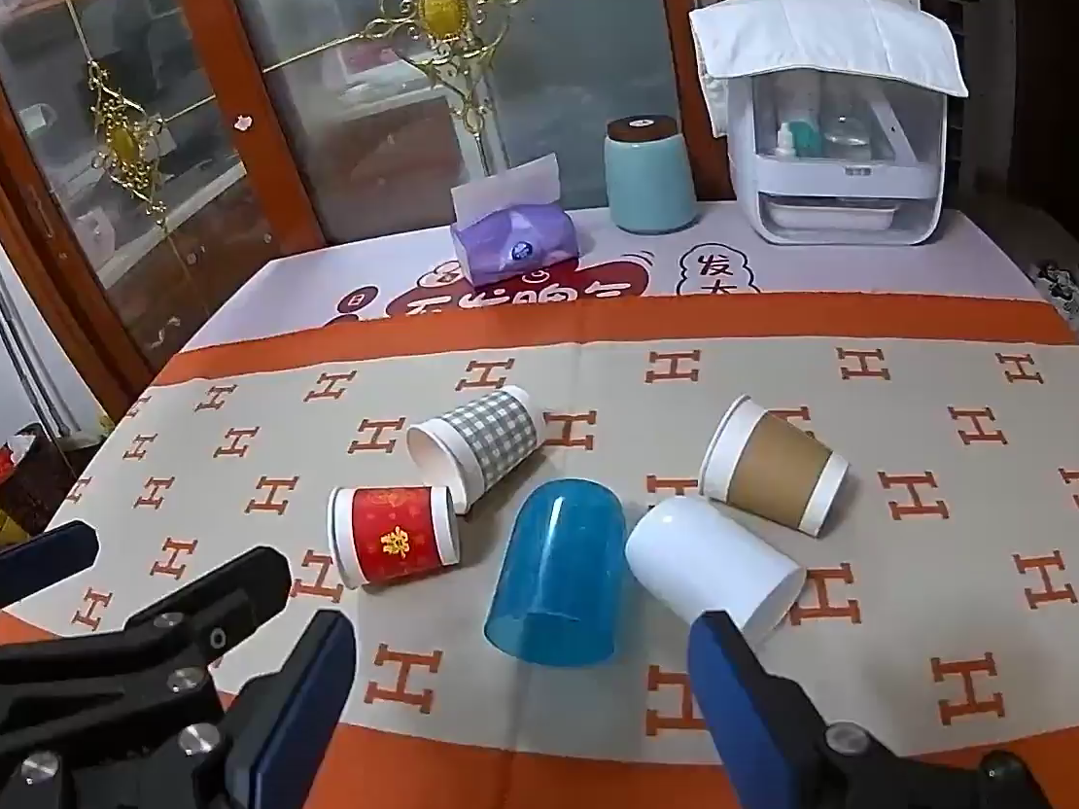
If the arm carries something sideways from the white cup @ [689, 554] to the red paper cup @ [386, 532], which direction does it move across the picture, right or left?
Left

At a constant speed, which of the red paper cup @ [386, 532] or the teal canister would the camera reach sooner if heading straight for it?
The red paper cup

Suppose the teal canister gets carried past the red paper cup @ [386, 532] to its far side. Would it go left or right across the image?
Left

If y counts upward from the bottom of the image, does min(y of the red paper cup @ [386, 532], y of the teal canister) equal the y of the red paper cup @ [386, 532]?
Yes

